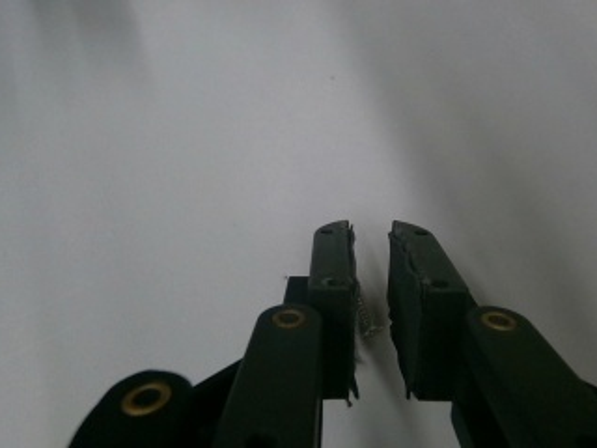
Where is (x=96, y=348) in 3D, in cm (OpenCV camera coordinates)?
(-6.1, 3.8, 12.8)

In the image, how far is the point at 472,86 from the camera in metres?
0.134

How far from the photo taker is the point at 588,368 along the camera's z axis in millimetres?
103

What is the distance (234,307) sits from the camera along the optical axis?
12.5 cm

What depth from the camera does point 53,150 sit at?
0.154 m

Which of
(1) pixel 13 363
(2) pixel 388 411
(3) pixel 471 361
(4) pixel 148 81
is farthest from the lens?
(4) pixel 148 81

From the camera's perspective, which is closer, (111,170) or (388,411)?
(388,411)

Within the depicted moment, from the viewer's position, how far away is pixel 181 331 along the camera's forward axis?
125mm

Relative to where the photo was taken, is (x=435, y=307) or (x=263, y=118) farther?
(x=263, y=118)

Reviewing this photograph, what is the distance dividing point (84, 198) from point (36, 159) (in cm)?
2.7

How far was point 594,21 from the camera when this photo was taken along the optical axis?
13.3 cm

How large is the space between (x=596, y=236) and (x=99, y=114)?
6.79 inches

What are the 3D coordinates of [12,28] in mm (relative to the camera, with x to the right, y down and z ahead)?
(-118, -81, 177)

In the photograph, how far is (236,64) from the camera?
0.153 m

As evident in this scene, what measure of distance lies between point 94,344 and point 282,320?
86 mm

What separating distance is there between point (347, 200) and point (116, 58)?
4.29 inches

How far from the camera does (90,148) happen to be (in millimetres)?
152
